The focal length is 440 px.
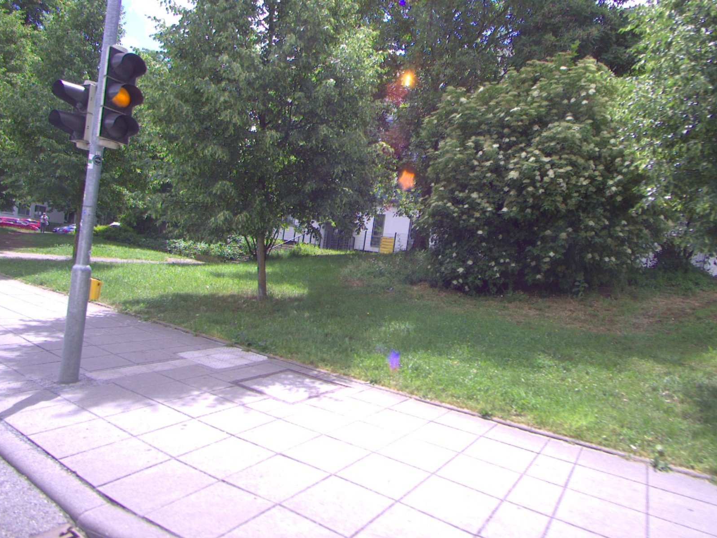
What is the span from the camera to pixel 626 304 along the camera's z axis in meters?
10.2

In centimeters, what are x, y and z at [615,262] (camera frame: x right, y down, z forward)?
(620, -15, 1036)

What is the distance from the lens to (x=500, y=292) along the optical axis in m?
12.0

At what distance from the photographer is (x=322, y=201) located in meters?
8.39

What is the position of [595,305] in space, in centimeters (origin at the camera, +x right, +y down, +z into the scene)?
(572, 86, 1036)

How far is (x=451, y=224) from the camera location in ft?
37.5

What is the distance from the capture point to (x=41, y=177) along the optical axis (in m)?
15.3

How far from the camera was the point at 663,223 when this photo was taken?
10.4 m

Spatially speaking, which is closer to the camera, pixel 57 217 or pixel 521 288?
pixel 521 288

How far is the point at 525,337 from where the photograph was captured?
7553 mm

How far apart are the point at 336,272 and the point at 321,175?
7.64 metres

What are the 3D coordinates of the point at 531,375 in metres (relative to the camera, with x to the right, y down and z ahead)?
(2.30, 1.36, 5.71)

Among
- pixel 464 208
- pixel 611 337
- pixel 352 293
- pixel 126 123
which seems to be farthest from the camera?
pixel 352 293

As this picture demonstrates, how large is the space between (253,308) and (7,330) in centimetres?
391

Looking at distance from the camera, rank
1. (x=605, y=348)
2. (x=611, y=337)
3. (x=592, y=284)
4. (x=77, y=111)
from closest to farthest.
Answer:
(x=77, y=111) → (x=605, y=348) → (x=611, y=337) → (x=592, y=284)

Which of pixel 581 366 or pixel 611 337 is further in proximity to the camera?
pixel 611 337

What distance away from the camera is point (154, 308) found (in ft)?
29.1

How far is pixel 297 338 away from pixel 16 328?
379cm

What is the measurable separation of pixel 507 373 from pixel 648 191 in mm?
2667

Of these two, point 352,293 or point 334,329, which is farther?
point 352,293

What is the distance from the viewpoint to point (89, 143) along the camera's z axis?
4466 millimetres

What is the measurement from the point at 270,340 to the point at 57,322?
3355 mm

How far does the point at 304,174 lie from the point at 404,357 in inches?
165
